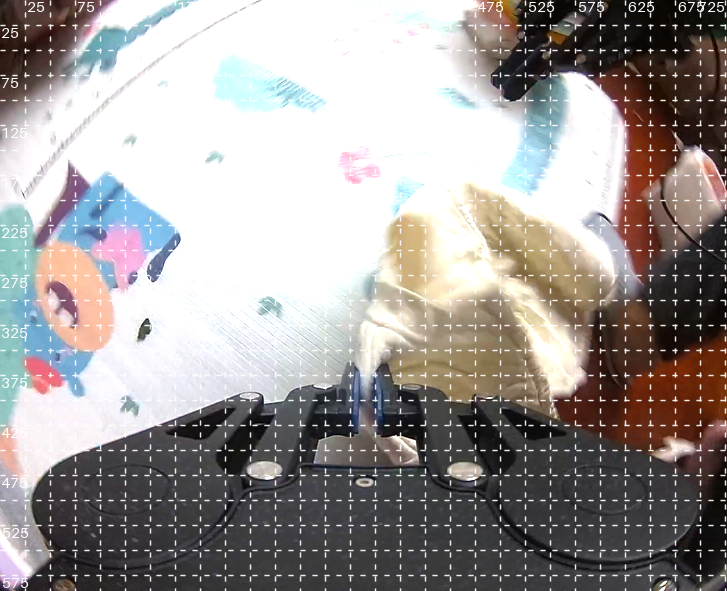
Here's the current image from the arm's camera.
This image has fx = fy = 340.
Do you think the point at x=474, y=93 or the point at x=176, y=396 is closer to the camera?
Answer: That's the point at x=176, y=396.
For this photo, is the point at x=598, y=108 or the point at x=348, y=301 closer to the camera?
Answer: I'd say the point at x=348, y=301.
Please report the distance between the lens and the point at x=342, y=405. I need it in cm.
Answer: Somewhere near 10.3 centimeters.
